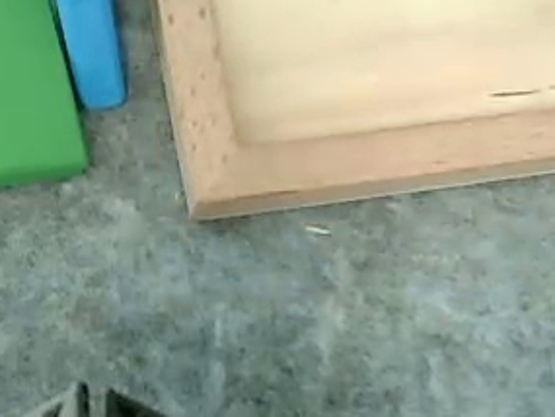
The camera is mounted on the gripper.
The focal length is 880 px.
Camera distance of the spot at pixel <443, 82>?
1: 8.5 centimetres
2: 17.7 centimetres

2: 17.7 centimetres

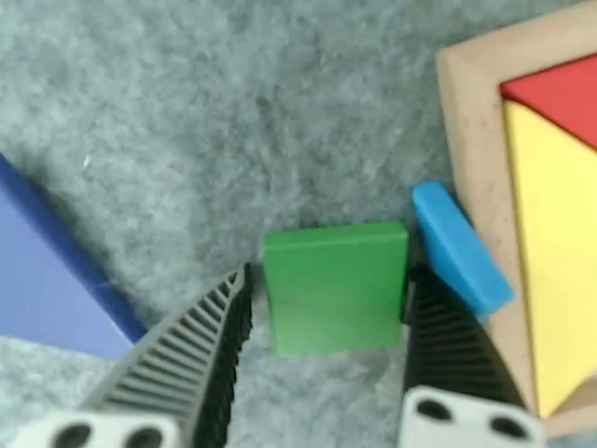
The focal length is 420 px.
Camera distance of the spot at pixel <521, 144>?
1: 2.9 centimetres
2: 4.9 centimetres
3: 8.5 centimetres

3: 8.5 centimetres

